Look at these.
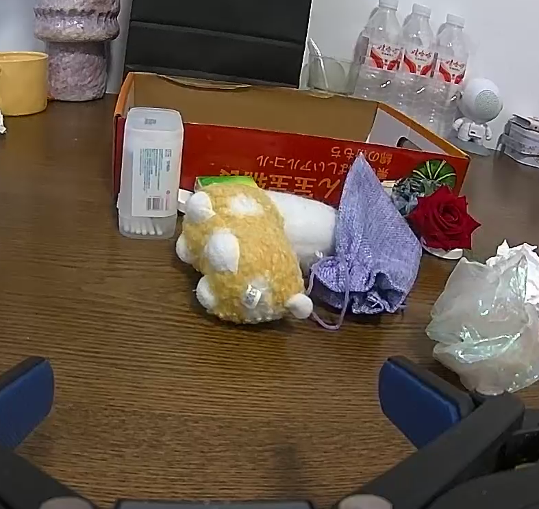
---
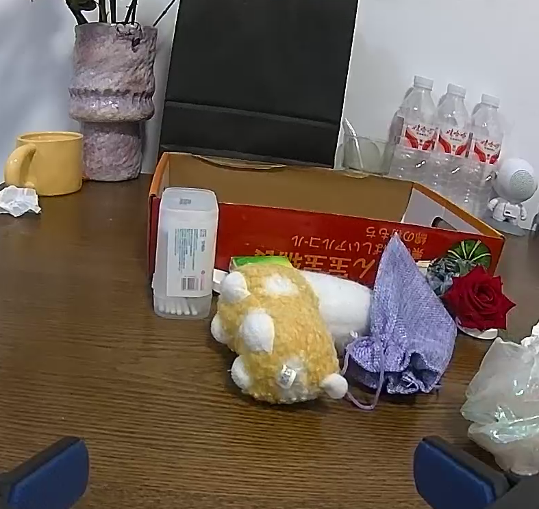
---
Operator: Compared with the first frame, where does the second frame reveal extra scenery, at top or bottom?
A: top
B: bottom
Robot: A
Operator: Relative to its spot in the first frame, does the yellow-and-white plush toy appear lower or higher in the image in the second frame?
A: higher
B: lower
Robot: B
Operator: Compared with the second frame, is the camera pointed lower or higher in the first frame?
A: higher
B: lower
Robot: B
